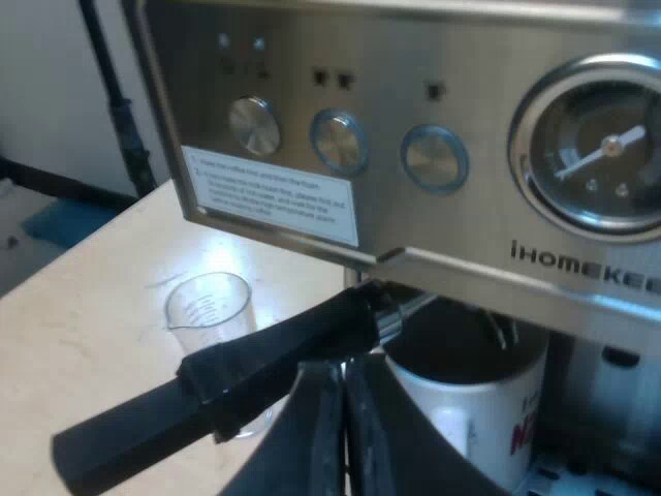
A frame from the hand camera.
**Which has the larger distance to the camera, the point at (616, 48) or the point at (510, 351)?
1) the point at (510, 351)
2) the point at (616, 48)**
1

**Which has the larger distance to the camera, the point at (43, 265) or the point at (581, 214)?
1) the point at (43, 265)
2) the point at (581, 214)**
1

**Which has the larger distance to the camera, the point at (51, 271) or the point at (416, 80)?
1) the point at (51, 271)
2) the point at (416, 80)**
1

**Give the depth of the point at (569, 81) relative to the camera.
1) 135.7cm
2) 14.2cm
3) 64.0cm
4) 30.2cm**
2

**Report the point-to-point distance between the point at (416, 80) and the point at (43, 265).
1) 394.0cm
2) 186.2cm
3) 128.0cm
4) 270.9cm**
2

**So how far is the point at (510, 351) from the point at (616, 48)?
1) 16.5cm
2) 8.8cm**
1

